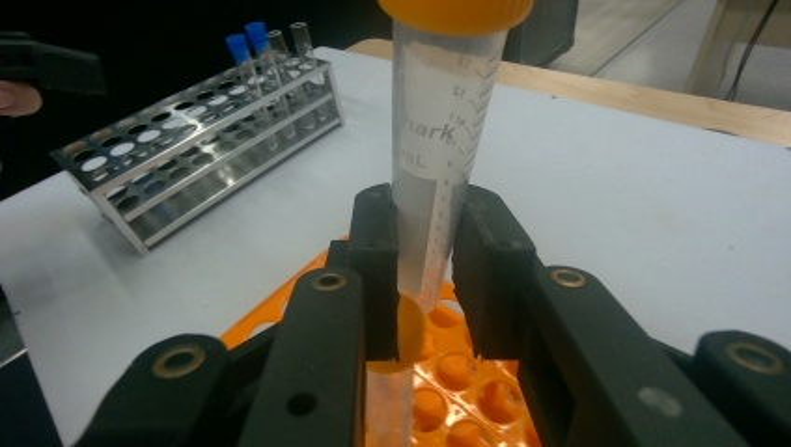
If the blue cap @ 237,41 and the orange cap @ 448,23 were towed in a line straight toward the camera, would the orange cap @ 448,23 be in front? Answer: yes
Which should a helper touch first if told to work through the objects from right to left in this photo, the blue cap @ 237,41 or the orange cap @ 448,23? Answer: the orange cap
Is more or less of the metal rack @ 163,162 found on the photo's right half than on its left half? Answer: less
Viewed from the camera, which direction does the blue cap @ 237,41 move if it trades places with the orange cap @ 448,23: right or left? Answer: right
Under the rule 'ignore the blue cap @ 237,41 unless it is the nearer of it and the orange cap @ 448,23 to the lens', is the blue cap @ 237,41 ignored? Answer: yes
